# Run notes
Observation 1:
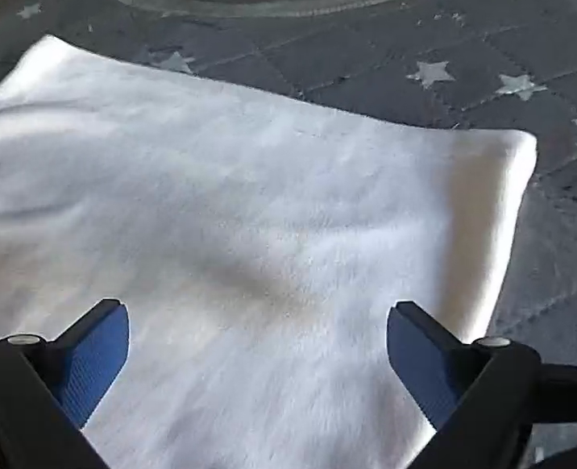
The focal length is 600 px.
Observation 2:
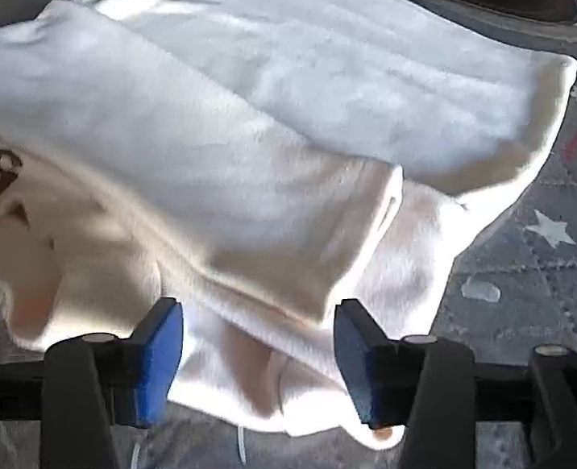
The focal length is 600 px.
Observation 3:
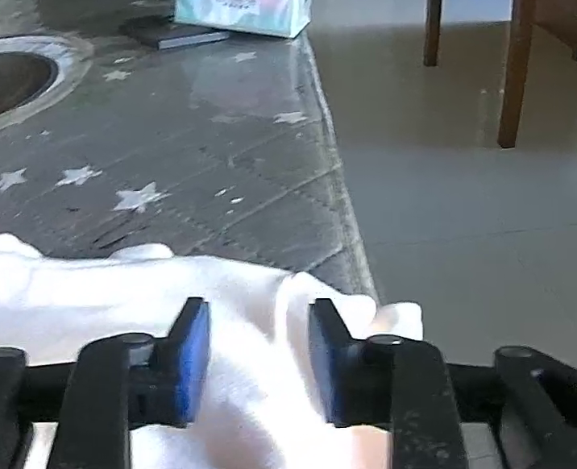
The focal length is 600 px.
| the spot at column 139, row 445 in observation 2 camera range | 16.4 cm |
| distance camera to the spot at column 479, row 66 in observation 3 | 232.6 cm |
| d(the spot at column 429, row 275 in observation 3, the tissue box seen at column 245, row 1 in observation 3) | 90.9 cm |
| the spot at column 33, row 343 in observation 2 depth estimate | 15.5 cm |
